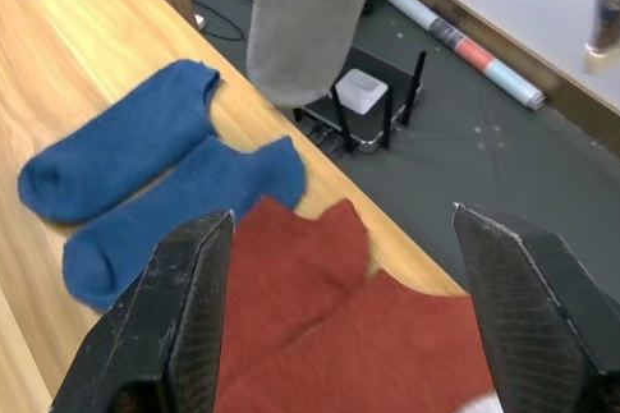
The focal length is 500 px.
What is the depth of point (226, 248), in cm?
9.6
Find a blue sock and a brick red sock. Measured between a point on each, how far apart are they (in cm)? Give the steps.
Blue sock: pixel (85, 174), depth ≈ 37.7 cm
Brick red sock: pixel (387, 368), depth ≈ 29.0 cm
Gap across the image ≈ 24.3 cm
Depth gap = 37.7 - 29.0 = 8.7 cm
Straight-line distance = √(gap across the image² + depth gap²) = √(24.3² + 8.7²) = 25.8 cm
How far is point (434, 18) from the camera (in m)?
1.374
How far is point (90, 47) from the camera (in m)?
0.466
